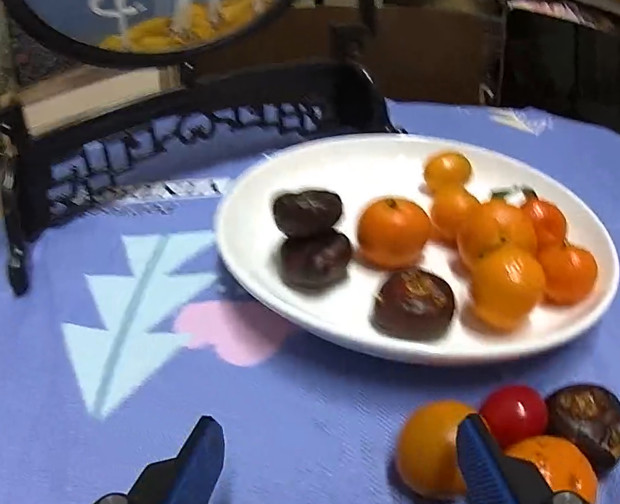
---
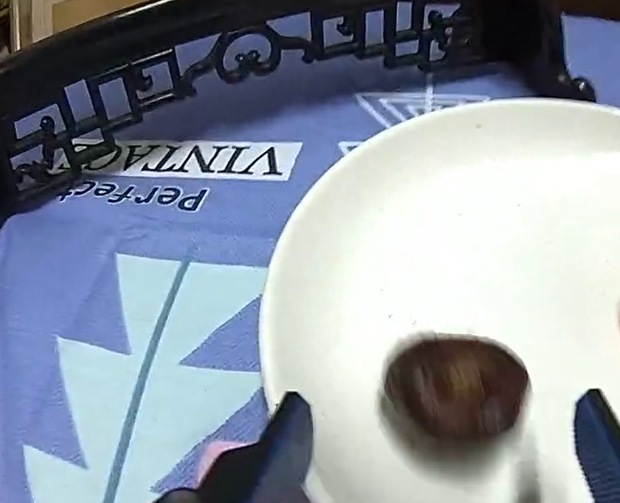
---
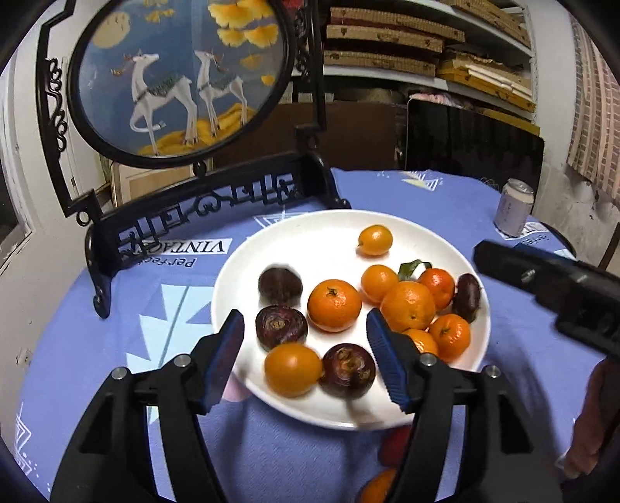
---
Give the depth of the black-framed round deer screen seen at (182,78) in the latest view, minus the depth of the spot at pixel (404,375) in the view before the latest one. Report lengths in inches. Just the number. 2.2
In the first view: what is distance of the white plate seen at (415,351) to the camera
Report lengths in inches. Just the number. 5.9
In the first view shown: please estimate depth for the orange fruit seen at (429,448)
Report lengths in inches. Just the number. 4.8
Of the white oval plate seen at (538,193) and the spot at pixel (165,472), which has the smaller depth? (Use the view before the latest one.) spot at pixel (165,472)
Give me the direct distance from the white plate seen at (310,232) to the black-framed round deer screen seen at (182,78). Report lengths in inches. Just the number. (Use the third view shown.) 10.2
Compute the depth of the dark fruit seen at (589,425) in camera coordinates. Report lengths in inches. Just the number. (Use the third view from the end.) 5.0
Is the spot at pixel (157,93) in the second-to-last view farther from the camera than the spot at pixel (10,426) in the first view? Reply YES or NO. YES.
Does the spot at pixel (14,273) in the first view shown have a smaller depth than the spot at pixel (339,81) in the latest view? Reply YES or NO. YES.
